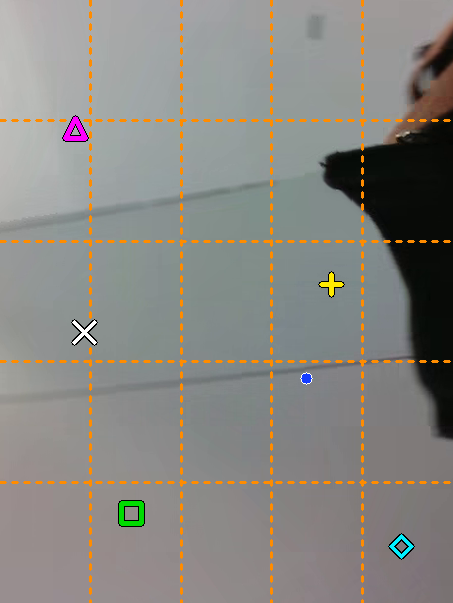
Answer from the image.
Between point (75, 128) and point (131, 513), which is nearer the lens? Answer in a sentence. Of point (131, 513) and point (75, 128), the lower depth value goes to point (131, 513).
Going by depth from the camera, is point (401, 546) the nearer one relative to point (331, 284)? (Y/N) Y.
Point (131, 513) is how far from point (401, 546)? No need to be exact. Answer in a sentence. The distance separating point (401, 546) and point (131, 513) is roughly 286 millimeters.
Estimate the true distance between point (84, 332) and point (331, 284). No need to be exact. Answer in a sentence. Measured in 3D, the distance from point (84, 332) to point (331, 284) is 326 millimeters.
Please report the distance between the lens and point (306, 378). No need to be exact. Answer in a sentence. Seen from the camera, point (306, 378) lies at a depth of 699 millimeters.
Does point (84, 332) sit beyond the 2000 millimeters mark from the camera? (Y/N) N.
